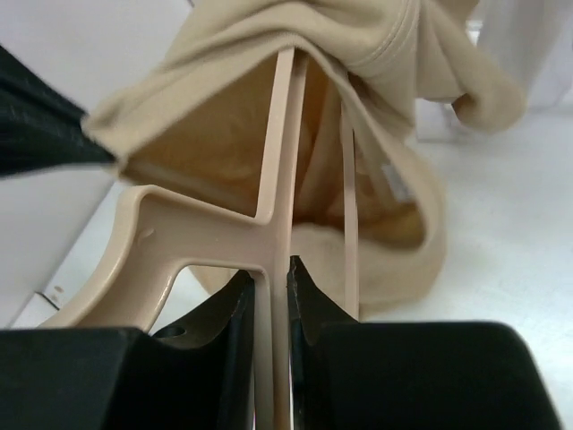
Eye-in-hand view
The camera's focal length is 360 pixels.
Measured point to point, the surface at x=232, y=332 and the surface at x=149, y=253 are 0.026 metres apart.
Comparing the surface at x=149, y=253 with the surface at x=544, y=180, the nearer to the camera is the surface at x=149, y=253.
Looking at the surface at x=66, y=66 and the surface at x=325, y=322, the camera sits closer to the surface at x=325, y=322.
Given the surface at x=232, y=332 and the surface at x=129, y=53, the farther one from the lens is the surface at x=129, y=53.
The camera is separated from the surface at x=494, y=161 by 0.434 metres.
distance from the surface at x=544, y=180 to the surface at x=66, y=66 is roughly 0.803 metres
